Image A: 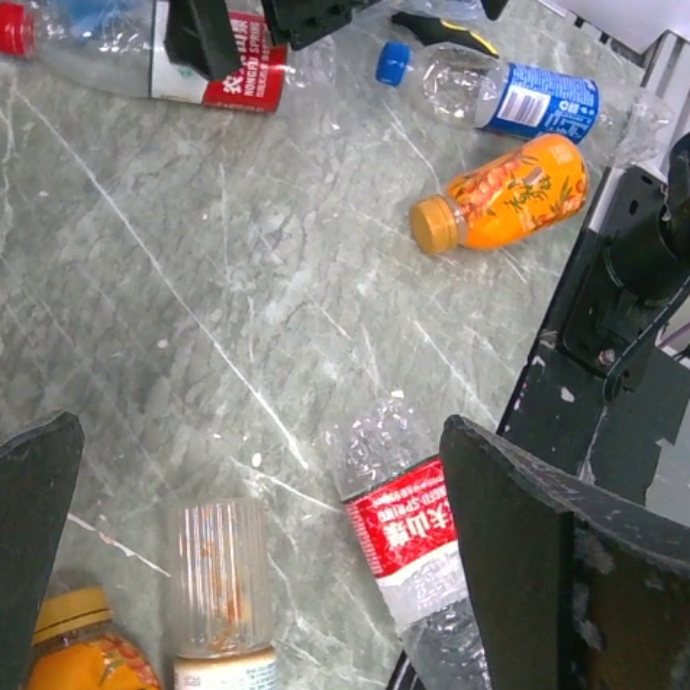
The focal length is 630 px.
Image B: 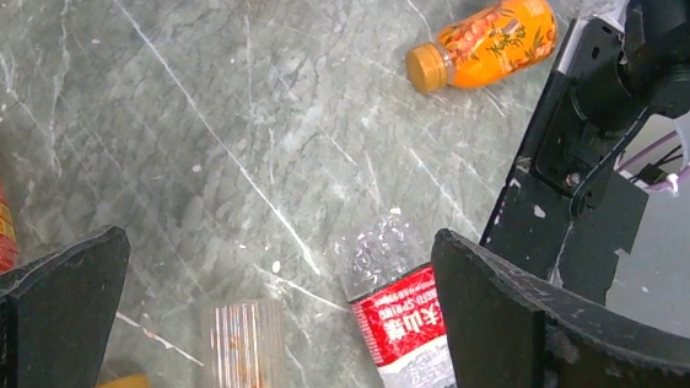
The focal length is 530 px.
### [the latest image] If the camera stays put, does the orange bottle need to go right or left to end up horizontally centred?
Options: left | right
left

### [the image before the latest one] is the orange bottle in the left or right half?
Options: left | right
right

